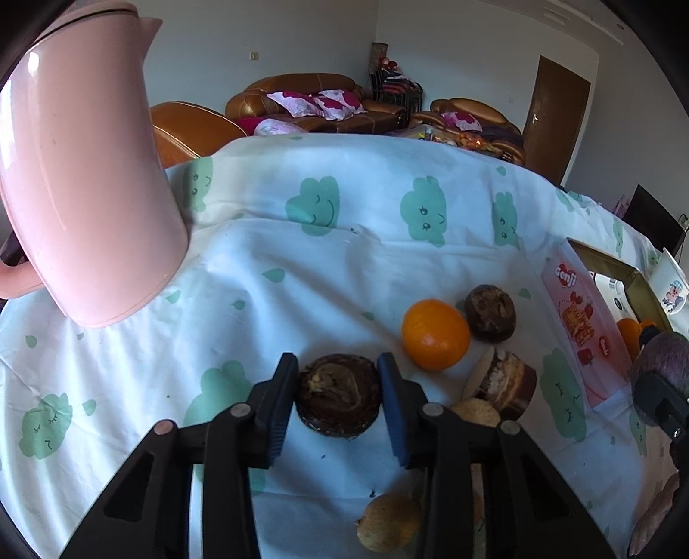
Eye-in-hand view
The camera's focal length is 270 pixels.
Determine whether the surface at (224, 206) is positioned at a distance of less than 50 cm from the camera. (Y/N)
Y
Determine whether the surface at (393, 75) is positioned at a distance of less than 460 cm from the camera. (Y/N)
Y
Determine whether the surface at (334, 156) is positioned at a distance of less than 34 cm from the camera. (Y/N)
Y
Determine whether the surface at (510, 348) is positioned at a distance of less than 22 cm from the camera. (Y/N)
Y
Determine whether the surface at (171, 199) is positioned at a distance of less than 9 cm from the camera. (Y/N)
N
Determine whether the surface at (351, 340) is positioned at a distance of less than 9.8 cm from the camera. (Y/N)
N
